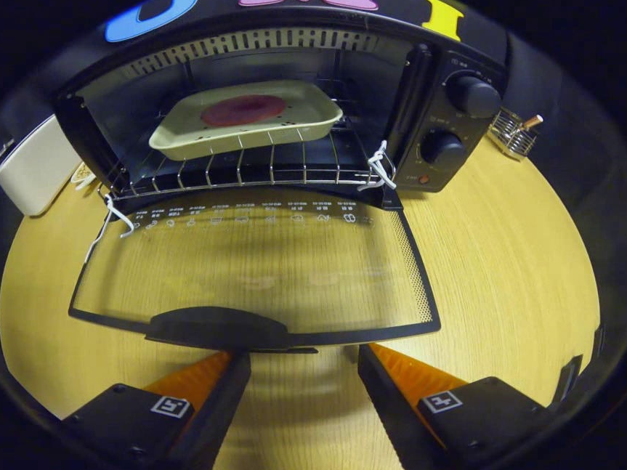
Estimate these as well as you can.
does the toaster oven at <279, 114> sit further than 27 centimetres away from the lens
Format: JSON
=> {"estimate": false}
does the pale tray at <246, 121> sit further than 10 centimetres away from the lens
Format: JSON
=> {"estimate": true}
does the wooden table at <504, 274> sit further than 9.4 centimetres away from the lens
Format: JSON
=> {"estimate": true}
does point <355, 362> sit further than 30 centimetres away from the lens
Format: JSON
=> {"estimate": false}
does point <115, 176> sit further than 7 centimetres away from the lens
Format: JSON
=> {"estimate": true}
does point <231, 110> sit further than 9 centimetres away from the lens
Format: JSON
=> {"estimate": true}
